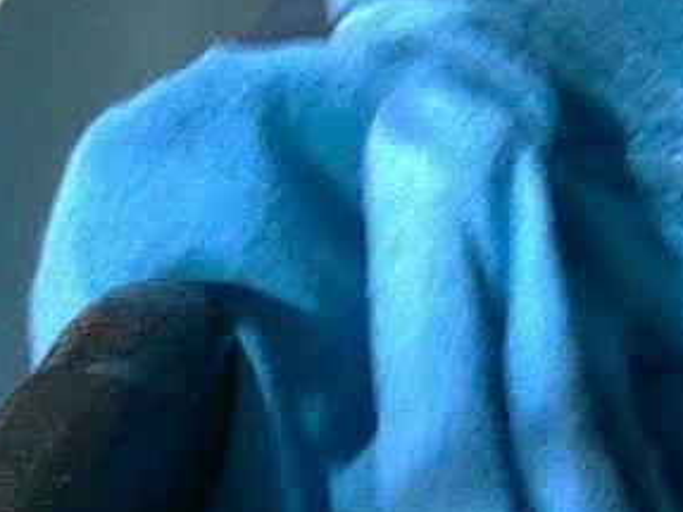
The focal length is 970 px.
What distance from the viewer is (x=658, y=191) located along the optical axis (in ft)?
0.28

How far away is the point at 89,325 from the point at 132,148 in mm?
19

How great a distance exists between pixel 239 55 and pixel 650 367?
49 mm

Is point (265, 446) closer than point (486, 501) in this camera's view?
No

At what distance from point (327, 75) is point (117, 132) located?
22 millimetres

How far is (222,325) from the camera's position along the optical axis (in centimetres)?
9.3

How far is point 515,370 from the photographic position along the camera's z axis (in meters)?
0.07

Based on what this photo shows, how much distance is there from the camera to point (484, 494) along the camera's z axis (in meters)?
0.07

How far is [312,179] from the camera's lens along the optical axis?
3.69 inches

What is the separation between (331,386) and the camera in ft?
0.31

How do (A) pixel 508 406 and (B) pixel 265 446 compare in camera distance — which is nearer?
(A) pixel 508 406

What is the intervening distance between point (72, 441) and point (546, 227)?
0.128 feet

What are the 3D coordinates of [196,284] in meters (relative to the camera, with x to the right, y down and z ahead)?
(-0.014, 0.003, 0.094)

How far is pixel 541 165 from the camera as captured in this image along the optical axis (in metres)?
0.08

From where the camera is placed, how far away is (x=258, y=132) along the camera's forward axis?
93 millimetres

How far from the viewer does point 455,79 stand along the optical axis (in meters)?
0.08

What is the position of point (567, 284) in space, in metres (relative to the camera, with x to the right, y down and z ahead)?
(0.020, 0.003, 0.083)

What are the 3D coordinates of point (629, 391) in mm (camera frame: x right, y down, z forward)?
(26, 12, 85)

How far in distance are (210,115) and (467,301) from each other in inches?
1.34

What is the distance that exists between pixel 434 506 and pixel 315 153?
3.8 cm
